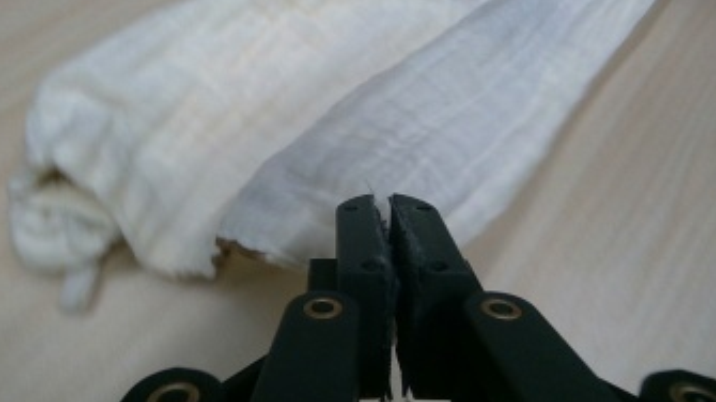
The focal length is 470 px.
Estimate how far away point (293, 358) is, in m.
0.06
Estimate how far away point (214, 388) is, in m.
0.06
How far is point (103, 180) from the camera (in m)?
0.16
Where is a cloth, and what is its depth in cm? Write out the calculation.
Location: (208, 90)
Edge pixels: (27, 156), (608, 54)
Size in pixels = sqrt((608 - 27)^2 + (156 - 54)^2) = 590 px
Actual size ≈ 23.9 cm
Distance from the camera = focal length * actual size / size in pixels = 470 * 23.9 / 590 = 19.0 cm
